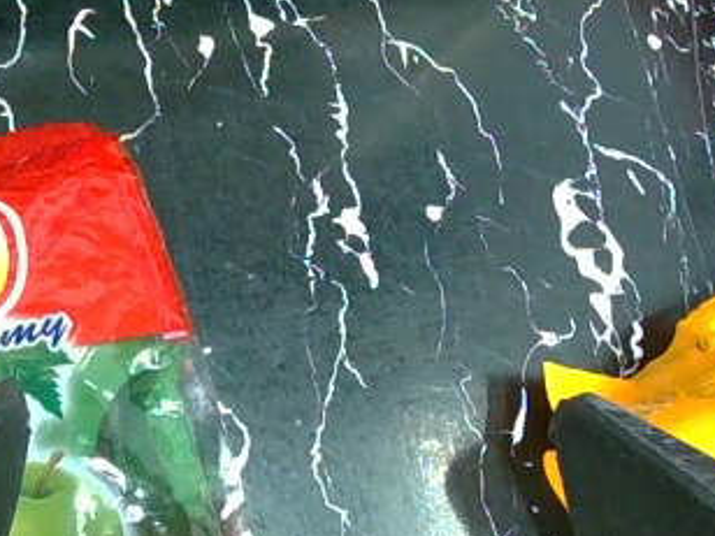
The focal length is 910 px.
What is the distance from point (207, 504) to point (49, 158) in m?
0.084

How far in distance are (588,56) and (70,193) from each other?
0.229 metres

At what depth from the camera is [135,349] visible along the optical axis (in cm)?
17.8

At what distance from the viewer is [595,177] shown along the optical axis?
336 millimetres

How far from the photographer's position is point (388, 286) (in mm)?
286

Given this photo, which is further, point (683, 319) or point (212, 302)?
point (683, 319)

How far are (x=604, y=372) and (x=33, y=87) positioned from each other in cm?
20.5

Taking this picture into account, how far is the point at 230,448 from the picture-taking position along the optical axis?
0.250 metres

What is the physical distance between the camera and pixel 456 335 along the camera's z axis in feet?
0.957

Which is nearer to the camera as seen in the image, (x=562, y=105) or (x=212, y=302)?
(x=212, y=302)

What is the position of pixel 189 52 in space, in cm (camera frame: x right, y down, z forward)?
(-5.2, -6.6, 27.8)

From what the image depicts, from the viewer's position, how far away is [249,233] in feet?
0.886

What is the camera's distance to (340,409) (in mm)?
267

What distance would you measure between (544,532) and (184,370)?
15.2cm

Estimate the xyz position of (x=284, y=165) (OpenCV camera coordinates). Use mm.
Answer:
(-23, -31, 281)

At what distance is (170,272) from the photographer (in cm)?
19.1

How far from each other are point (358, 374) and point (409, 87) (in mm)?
102

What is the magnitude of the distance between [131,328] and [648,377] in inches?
7.25

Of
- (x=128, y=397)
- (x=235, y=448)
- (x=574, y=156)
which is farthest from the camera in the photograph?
(x=574, y=156)

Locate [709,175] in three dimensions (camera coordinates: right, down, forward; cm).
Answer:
(13.7, -3.6, 36.2)

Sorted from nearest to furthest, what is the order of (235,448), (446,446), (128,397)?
(128,397) → (235,448) → (446,446)

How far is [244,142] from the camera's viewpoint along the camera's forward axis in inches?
10.92

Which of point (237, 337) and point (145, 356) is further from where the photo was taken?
point (237, 337)
